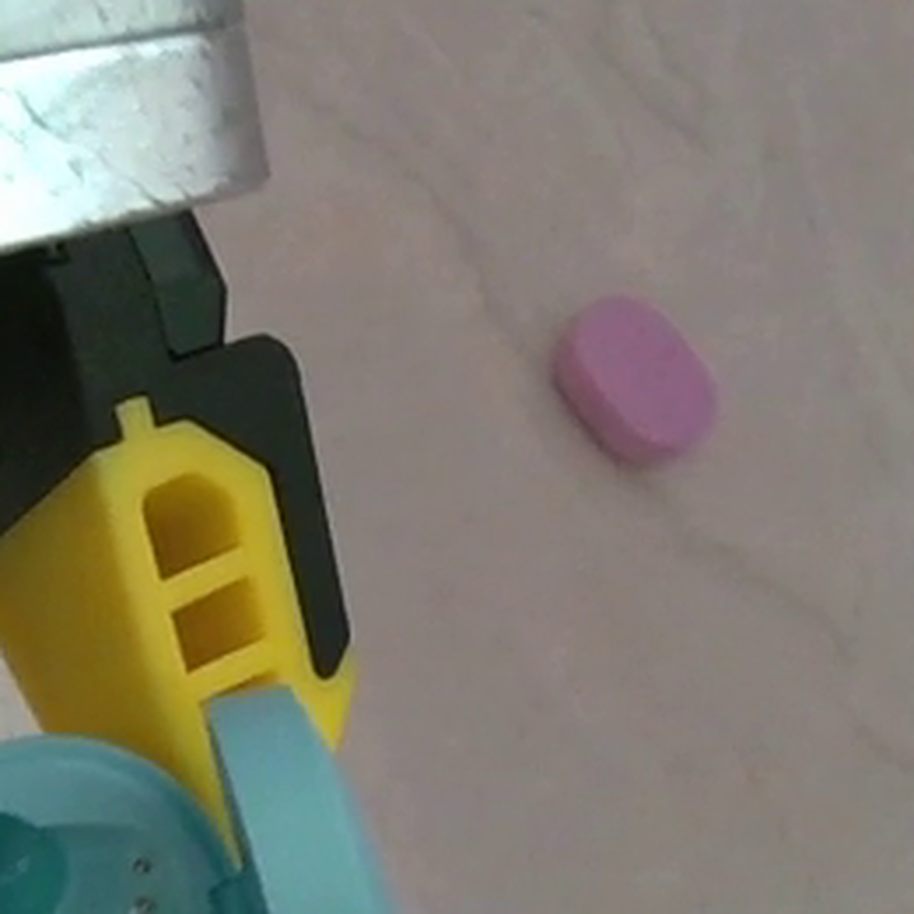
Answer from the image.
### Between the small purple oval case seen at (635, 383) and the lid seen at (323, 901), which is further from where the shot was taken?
the small purple oval case

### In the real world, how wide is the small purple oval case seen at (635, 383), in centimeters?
5.7 cm

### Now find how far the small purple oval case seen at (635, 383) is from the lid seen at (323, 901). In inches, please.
15.1 in

